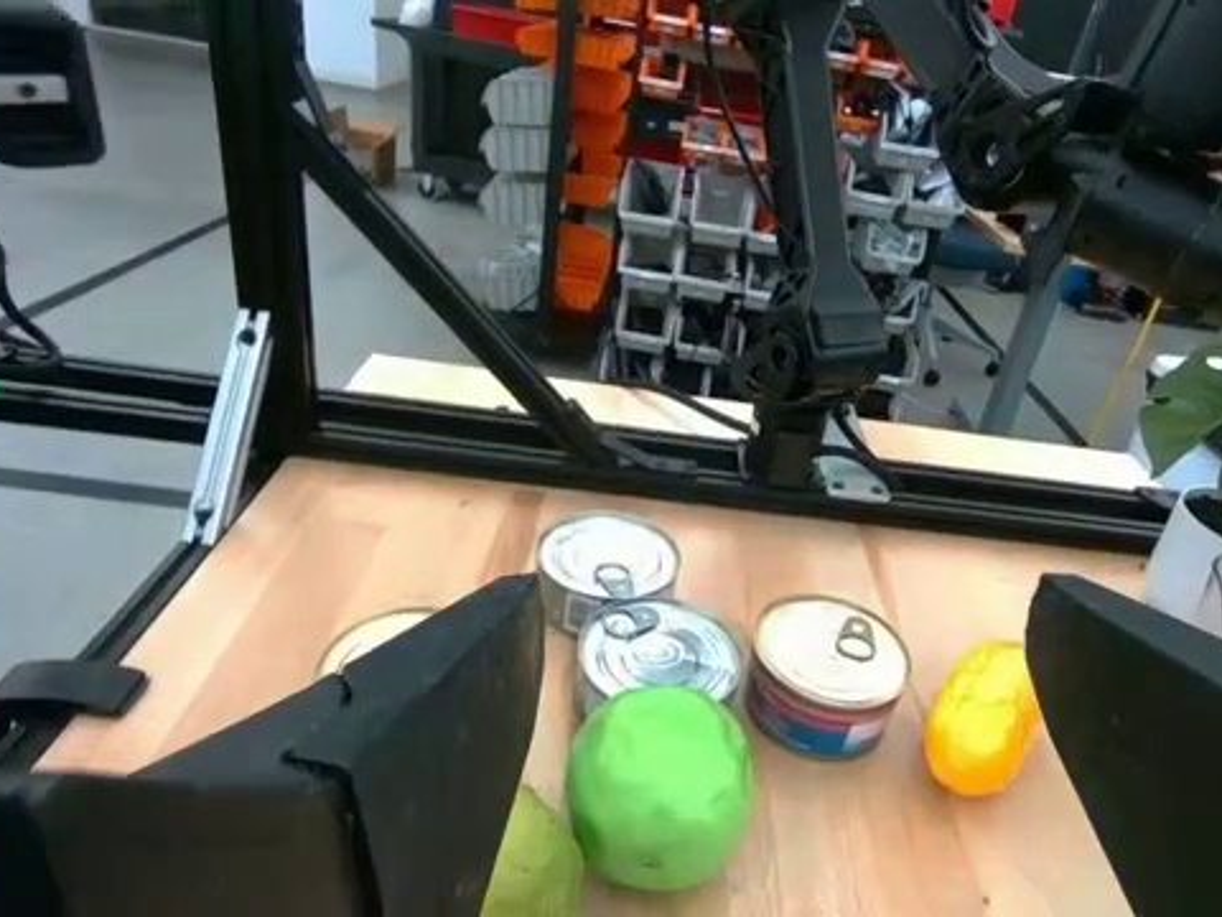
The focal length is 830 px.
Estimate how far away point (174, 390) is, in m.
0.598
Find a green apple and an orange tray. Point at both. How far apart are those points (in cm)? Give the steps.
Green apple: pixel (660, 762), depth: about 31.8 cm
Orange tray: pixel (604, 49), depth: about 218.0 cm
Offset across the image: about 122.9 cm
Depth offset = 218.0 - 31.8 = 186.2 cm
Straight-line distance = sqrt(offset across the image^2 + depth offset^2) = sqrt(122.9^2 + 186.2^2) = 223.1 cm
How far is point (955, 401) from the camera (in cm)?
273.9
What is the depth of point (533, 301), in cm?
264.8
